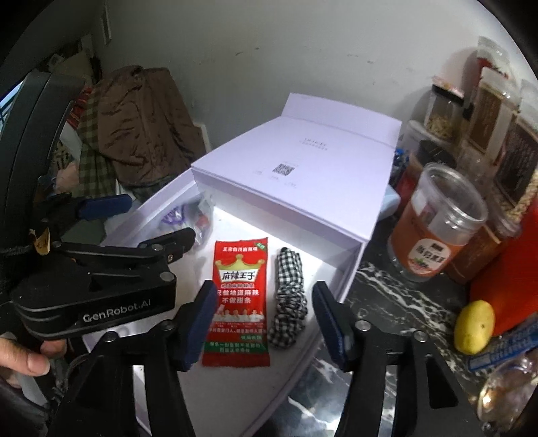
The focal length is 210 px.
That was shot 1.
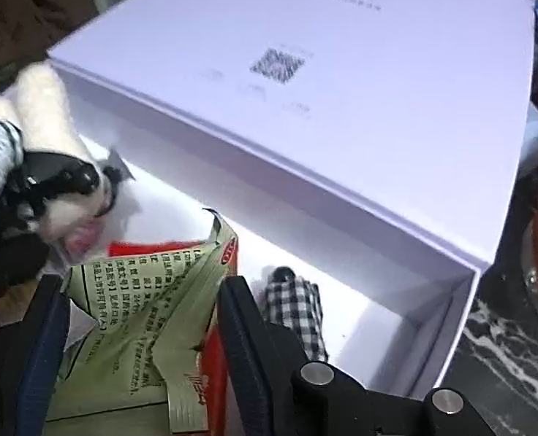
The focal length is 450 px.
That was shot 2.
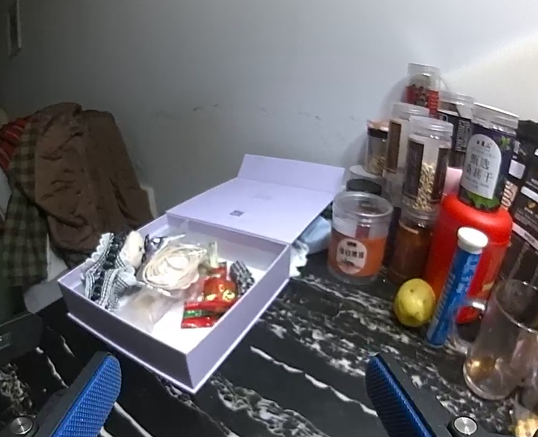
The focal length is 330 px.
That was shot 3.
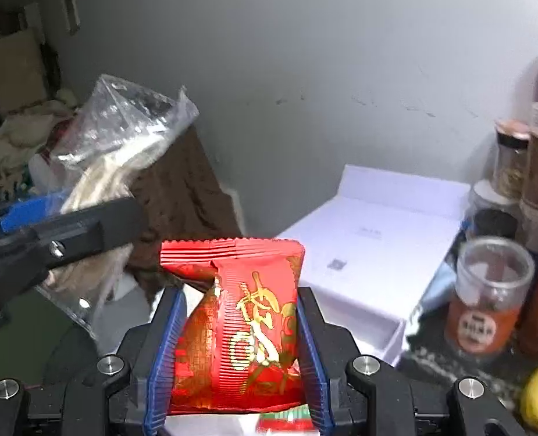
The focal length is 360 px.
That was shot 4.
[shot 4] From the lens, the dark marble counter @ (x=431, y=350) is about 35.6 cm away.
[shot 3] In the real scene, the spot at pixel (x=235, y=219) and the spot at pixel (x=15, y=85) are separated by 207.6 cm, point to point.
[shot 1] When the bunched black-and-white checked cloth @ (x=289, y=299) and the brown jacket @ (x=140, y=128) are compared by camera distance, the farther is the brown jacket.
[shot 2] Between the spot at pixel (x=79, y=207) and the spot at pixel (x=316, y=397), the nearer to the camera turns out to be the spot at pixel (x=316, y=397).
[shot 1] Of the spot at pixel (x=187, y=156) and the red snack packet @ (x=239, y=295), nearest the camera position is the red snack packet @ (x=239, y=295).
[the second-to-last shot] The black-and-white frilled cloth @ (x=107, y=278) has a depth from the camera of 37.0 cm.
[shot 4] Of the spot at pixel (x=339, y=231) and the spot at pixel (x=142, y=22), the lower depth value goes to the spot at pixel (x=339, y=231).
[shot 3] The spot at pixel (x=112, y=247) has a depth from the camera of 40.7 cm.
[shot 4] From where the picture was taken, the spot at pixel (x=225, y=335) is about 9.6 cm away.
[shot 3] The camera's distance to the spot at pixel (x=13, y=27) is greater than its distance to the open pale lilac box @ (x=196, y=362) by 105.3 cm.
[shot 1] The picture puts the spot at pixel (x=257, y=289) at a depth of 18.9 cm.
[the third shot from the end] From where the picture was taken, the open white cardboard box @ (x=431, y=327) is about 16.2 cm away.
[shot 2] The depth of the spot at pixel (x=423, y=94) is 18.4 cm.
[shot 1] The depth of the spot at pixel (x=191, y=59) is 49.7 cm.
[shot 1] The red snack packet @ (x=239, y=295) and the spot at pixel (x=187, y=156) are 67.5 cm apart.
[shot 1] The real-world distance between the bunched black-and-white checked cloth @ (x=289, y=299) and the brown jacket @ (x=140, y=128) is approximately 68.7 cm.
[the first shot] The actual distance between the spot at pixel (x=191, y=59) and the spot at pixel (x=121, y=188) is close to 50.6 cm.
